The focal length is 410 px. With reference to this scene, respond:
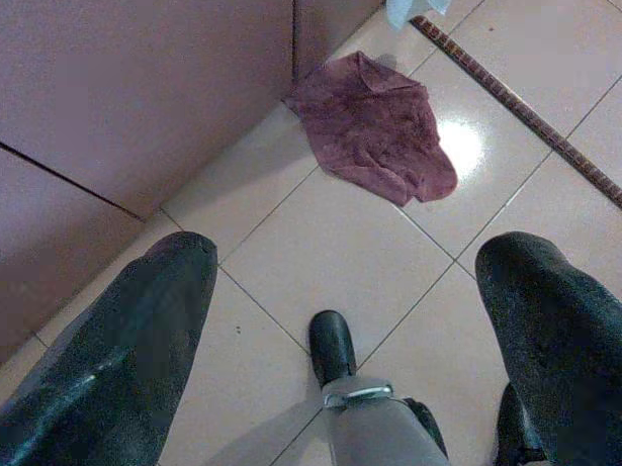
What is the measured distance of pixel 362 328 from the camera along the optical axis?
68.6 centimetres

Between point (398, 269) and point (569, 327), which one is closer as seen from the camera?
point (569, 327)

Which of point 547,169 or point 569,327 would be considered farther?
point 547,169

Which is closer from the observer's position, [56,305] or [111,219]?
[111,219]

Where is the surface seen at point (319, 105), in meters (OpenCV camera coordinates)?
(0.015, -0.235, 0.749)

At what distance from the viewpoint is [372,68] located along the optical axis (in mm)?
760

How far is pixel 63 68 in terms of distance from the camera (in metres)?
0.326

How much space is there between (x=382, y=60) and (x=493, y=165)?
0.934 ft

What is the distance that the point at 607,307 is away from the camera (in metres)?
0.067

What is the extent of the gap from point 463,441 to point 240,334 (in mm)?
410

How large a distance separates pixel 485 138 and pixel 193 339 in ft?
2.516

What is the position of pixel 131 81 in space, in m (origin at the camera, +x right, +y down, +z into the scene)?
(-0.174, -0.147, 0.396)

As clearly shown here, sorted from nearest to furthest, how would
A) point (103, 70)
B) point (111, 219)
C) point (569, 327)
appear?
point (569, 327) → point (103, 70) → point (111, 219)

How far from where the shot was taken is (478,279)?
0.102 metres

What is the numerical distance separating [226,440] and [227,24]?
0.602 metres

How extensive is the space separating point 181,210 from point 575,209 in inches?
27.90

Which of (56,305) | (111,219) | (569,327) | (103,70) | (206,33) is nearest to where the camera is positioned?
(569,327)

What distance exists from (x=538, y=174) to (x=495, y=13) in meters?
0.326

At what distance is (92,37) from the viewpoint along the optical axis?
12.69 inches

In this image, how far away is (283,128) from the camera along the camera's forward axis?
742 mm

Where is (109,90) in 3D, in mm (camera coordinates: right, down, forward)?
(-189, -134, 383)

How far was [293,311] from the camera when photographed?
0.689 metres

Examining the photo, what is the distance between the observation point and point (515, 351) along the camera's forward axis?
0.084 m
